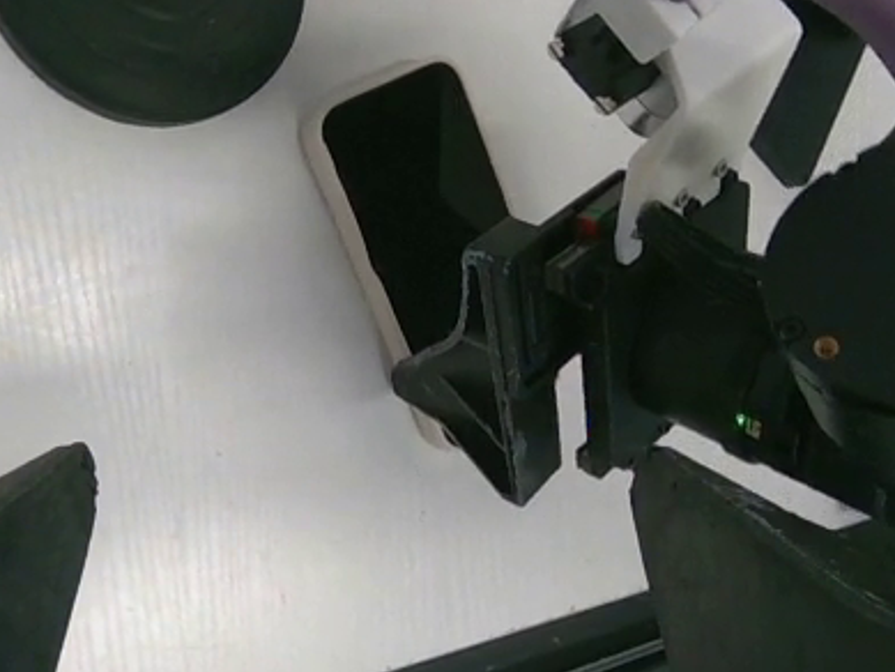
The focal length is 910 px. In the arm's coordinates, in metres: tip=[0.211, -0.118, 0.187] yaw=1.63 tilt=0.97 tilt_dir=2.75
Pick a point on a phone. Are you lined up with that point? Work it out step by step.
Phone: at (394, 148)
Spot straight below the gripper: (84, 390)
Error right in the image ≈ 0.115 m
Error up in the image ≈ 0.088 m
Image right, in the arm's axes = (cos(yaw), sin(yaw)) = (cos(1.63), sin(1.63)) = (-0.059, 0.998)
Image up, in the arm's axes = (-sin(yaw), cos(yaw)) = (-0.998, -0.059)
Move = error right * image right + error up * image up = 0.115 * (-0.059, 0.998) + 0.088 * (-0.998, -0.059) = (-0.095, 0.110) m
Goal = tip + move = (0.211, -0.118) + (-0.095, 0.110) = (0.116, -0.008) m
Distance to move = sqrt((-0.095)^2 + 0.110^2) = 0.145 m
Lined up (within 0.02 m)? 0.145 >= 0.02, so no
